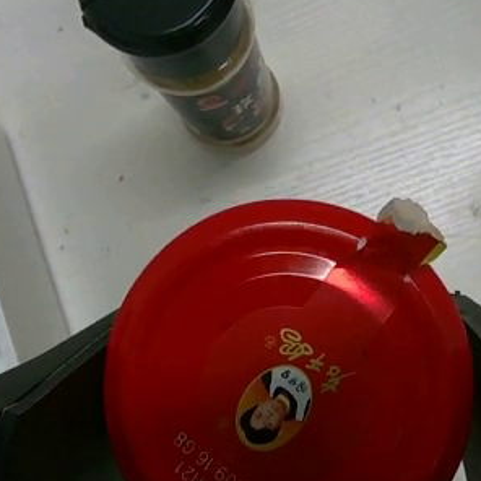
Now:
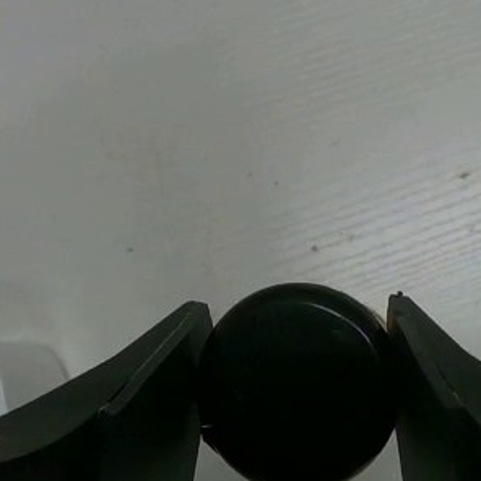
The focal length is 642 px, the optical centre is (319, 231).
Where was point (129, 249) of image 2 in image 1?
[58, 29]
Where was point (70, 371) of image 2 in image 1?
[10, 137]
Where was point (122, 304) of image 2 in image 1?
[54, 77]
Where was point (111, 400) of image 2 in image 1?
on the gripper
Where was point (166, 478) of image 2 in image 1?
on the gripper
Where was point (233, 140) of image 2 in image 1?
out of view
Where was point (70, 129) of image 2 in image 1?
out of view
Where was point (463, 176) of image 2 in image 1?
out of view
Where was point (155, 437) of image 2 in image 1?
on the gripper
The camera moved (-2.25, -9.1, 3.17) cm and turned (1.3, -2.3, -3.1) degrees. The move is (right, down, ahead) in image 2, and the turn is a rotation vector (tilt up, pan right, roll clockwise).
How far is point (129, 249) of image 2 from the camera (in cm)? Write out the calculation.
Same point in image 1: (58, 29)
Lens distortion: small
Without the rotation = (58, 29) rotated by (-1.3, 2.3, 3.1) degrees = (100, 35)
Disparity in y = 35 − 249 = -214 px
Pixels from centre = 35 − 231 = -196 px
Depth = (focal length × move down − pixels from centre × move ahead) / disparity = (642 × (-9.1) − (-196) × 3.17) / (-214) = (-5842.2 − (-621.32)) / (-214) = -5220.88 / (-214) = 24.4 cm
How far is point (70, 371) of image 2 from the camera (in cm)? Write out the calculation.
Same point in image 1: (10, 137)
Lens distortion: small
Without the rotation = (10, 137) rotated by (-1.3, 2.3, 3.1) degrees = (47, 138)
Disparity in y = 138 − 371 = -233 px
Pixels from centre = 138 − 231 = -93 px
Depth = (focal length × move down − pixels from centre × move ahead) / disparity = (642 × (-9.1) − (-93) × 3.17) / (-233) = (-5842.2 − (-294.81)) / (-233) = -5547.39 / (-233) = 23.8 cm
